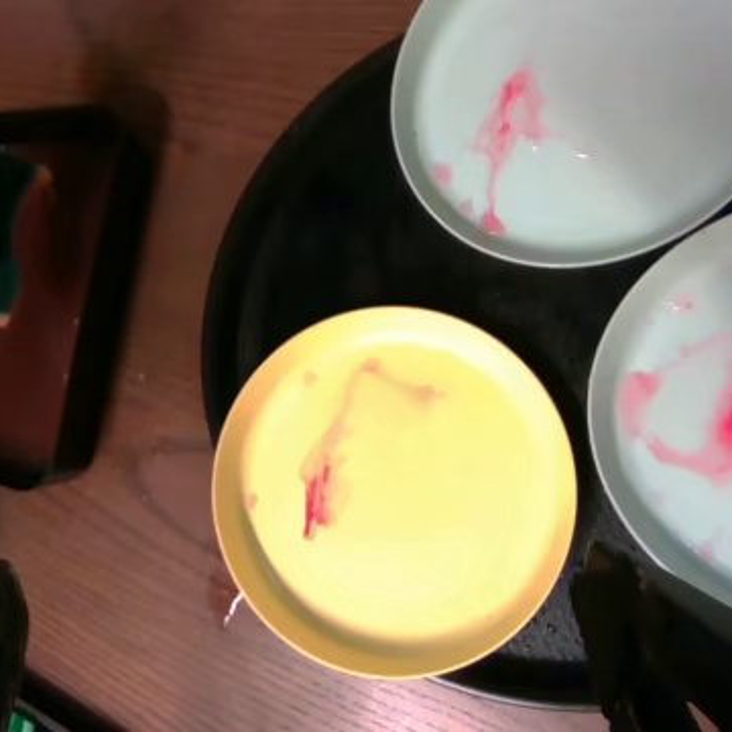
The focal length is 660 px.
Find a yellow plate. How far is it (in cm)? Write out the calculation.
Pixel: (395, 495)
Edge pixels: (394, 308), (394, 678)
Apparent size = 678 - 308 = 370 px
Actual size: about 18.9 cm
Depth = focal length * actual size / apparent size = 660 * 18.9 / 370 = 33.7 cm
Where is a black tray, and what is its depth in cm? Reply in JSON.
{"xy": [336, 247], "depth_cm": 39.8}
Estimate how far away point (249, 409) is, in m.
0.380
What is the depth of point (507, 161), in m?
0.357
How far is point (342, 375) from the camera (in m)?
0.379
